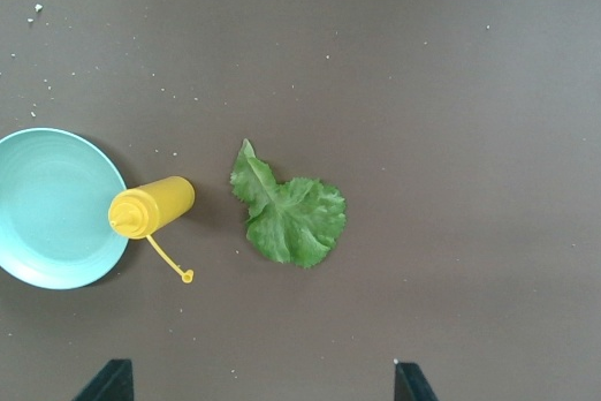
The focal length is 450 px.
Which piece, right or left, would the green lettuce leaf land in if the picture were sliced top to bottom at a point between the yellow squeeze bottle at pixel (142, 209) and the green lettuce leaf?
Right
After a 180-degree roll of the camera about its lens axis, is the green lettuce leaf pictured to the left or right of the yellow squeeze bottle at pixel (142, 209)?
Left
